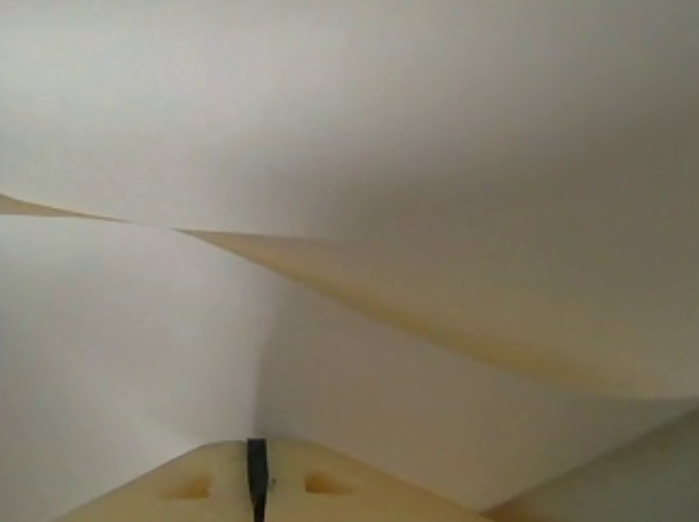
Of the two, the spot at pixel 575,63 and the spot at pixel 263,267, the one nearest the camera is the spot at pixel 575,63.
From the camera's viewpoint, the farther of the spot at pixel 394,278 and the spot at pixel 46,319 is the spot at pixel 46,319.
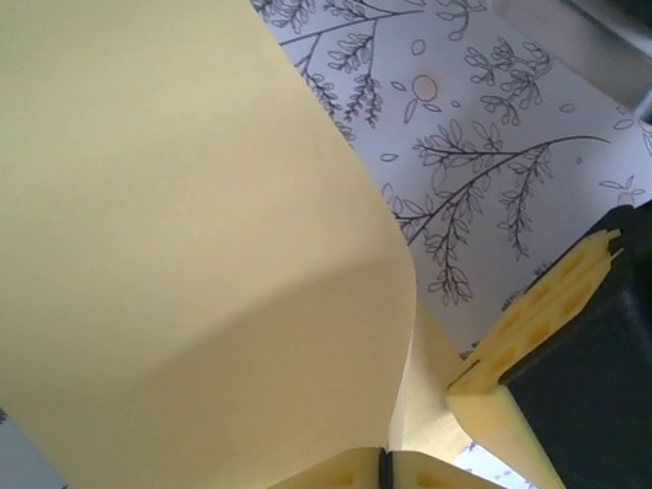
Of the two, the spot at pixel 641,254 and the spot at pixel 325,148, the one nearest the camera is the spot at pixel 641,254.
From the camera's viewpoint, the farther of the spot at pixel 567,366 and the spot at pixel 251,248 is the spot at pixel 251,248.
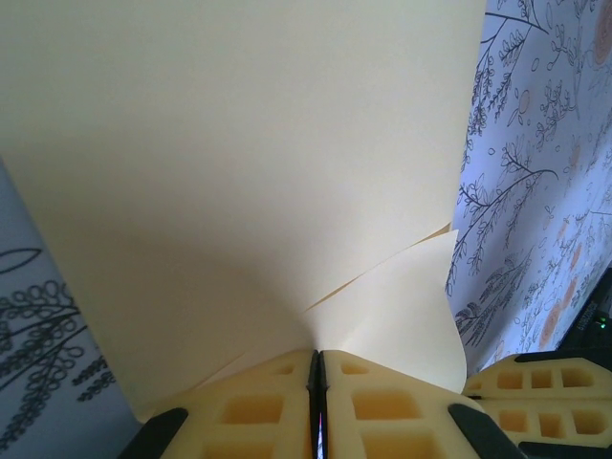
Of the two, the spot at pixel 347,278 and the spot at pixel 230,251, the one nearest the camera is the spot at pixel 230,251.
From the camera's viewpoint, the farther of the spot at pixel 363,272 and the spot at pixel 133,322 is the spot at pixel 363,272.
